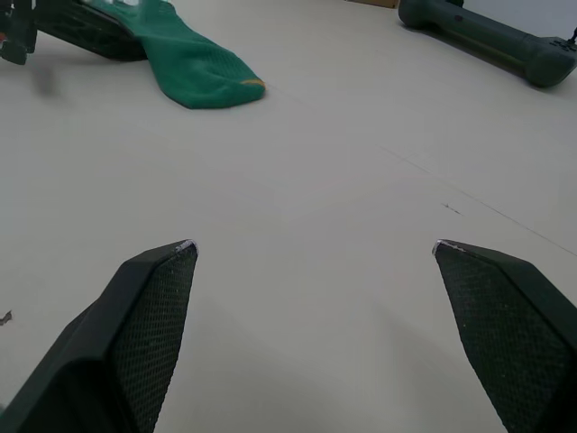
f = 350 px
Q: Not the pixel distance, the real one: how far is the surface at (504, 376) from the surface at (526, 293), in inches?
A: about 0.7 inches
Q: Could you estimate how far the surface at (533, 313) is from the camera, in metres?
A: about 0.062 metres
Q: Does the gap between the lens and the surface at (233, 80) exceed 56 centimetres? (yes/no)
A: no
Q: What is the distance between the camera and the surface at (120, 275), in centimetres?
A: about 7.0 centimetres
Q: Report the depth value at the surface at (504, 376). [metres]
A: about 0.070 metres
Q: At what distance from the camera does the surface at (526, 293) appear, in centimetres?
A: about 6.5 centimetres
